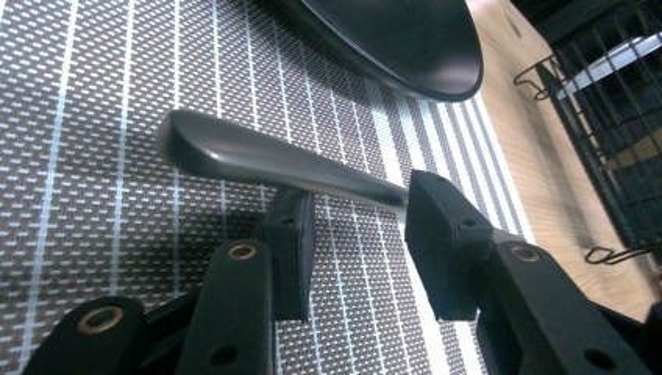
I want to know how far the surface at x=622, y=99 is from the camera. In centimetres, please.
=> About 121.5 centimetres.
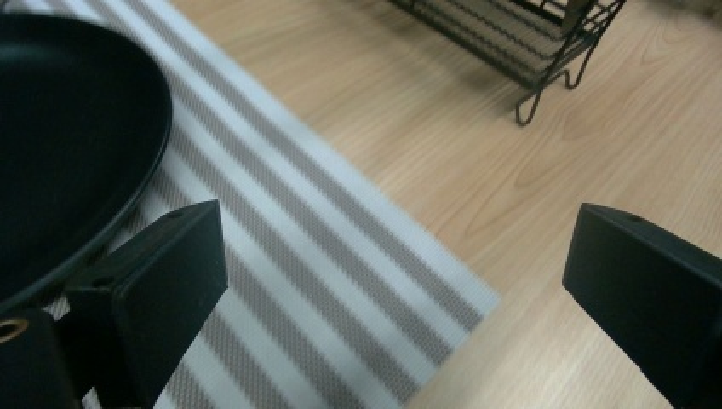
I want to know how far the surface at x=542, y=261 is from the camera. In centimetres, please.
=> About 19.6 centimetres.
